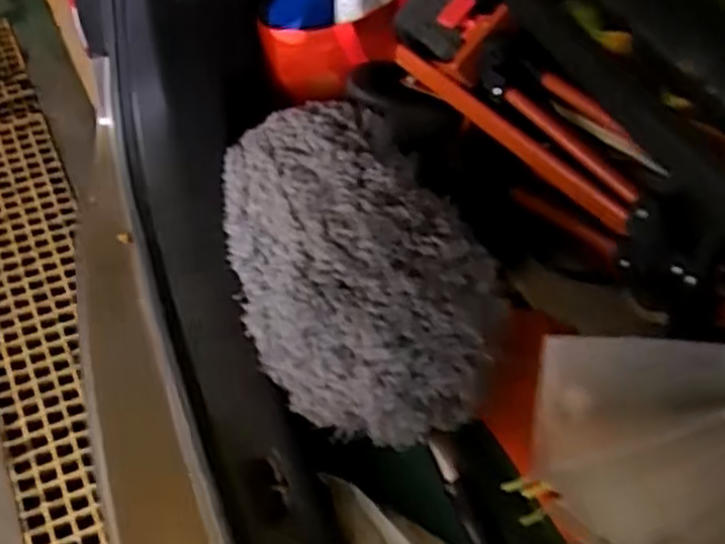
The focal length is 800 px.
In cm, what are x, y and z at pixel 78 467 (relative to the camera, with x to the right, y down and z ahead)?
(-53.3, 36.7, 149.4)

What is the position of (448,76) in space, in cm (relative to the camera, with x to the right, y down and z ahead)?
(11.3, -25.8, 105.4)

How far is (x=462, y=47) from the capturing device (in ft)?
3.40

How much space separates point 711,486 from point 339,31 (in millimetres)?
771

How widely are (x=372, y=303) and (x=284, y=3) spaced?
0.58 metres

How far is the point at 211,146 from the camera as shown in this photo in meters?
1.02

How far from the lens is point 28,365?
164.1cm

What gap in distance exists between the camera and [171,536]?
142.1cm

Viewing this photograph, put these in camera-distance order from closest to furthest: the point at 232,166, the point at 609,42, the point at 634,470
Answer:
1. the point at 609,42
2. the point at 634,470
3. the point at 232,166

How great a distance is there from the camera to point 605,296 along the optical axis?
926mm

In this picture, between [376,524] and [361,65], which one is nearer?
[376,524]

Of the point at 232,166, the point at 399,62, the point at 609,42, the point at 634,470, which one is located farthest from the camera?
the point at 399,62

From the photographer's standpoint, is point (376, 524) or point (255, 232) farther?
point (255, 232)

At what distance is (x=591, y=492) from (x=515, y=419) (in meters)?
0.10

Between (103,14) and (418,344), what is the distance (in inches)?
24.42

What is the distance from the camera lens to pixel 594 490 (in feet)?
2.10

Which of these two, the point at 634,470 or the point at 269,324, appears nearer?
the point at 634,470

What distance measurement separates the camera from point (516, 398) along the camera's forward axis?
72.6 centimetres

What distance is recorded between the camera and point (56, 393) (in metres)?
1.61

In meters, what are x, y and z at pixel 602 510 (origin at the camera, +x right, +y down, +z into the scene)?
(0.191, 0.189, 0.636)

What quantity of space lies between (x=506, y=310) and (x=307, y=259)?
204 mm

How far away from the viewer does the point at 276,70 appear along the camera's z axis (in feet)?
3.73

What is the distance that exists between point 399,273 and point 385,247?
3.8 centimetres
